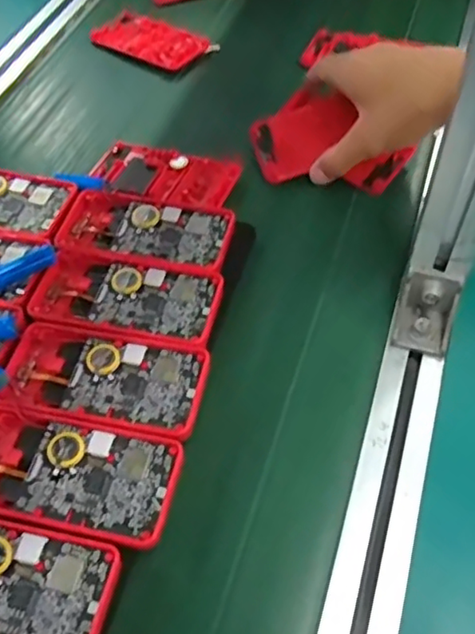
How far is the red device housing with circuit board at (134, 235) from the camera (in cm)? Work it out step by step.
Opposite edges: (66, 215), (230, 241)
Actual size ≈ 12.4 cm
Size in pixels = √((230 − 66)² + (241 − 215)²) = 166 px
Focal length ≈ 590 px
Depth = focal length × actual size / size in pixels = 590 × 12.4 / 166 = 44.1 cm
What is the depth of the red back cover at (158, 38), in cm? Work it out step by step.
Opposite edges: (89, 35), (212, 51)
Actual size ≈ 12.8 cm
Size in pixels = √((212 − 89)² + (51 − 35)²) = 124 px
Depth = focal length × actual size / size in pixels = 590 × 12.8 / 124 = 60.9 cm
